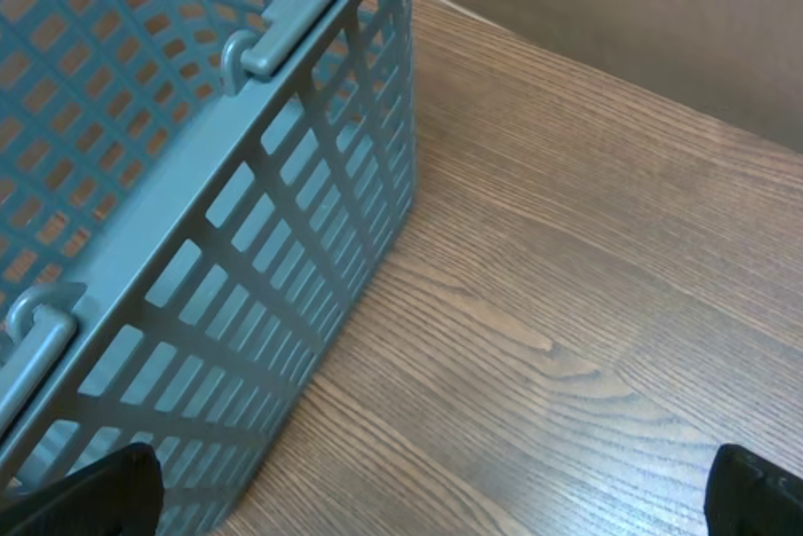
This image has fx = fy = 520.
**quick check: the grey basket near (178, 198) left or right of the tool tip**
left

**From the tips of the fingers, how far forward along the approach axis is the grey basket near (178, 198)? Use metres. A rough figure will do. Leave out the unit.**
0.08

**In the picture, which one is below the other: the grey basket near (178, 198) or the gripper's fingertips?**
the gripper's fingertips

